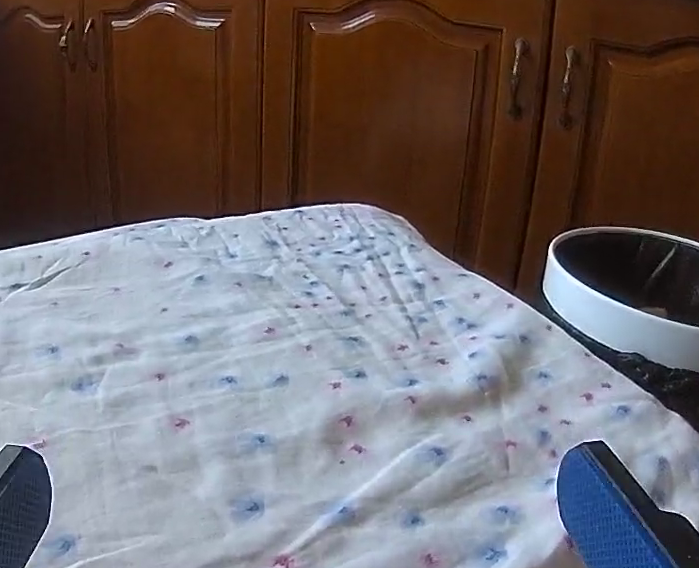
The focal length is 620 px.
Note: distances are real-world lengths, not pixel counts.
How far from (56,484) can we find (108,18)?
42.76 inches

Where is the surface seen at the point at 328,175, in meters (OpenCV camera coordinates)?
(-0.033, -0.175, 0.992)

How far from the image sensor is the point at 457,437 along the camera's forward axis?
11.57 inches

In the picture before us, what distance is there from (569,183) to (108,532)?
76.5 cm

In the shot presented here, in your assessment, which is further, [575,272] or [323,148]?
[323,148]

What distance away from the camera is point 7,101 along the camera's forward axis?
1294 millimetres

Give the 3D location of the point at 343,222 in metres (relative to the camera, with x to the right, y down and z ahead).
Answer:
(-0.005, -0.054, 0.544)

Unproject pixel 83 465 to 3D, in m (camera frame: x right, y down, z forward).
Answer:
(-0.120, 0.084, 0.255)

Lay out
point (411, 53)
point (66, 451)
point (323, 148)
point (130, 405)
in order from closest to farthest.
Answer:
point (66, 451) → point (130, 405) → point (411, 53) → point (323, 148)

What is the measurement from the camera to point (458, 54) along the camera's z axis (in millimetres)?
822

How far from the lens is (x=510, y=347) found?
1.191ft

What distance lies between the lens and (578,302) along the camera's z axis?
1.277 ft

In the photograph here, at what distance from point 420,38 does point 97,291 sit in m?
0.62

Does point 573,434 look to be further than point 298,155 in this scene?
No

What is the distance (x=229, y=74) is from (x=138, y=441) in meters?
0.85

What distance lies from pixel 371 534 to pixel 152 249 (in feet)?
1.02

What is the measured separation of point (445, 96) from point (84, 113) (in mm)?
779

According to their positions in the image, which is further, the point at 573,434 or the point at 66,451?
the point at 573,434

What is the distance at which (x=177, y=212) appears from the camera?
3.836ft

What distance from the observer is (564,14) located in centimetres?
73.5

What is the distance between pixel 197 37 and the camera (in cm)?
99.9

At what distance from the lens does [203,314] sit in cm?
38.8

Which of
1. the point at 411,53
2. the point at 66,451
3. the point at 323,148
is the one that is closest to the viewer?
the point at 66,451
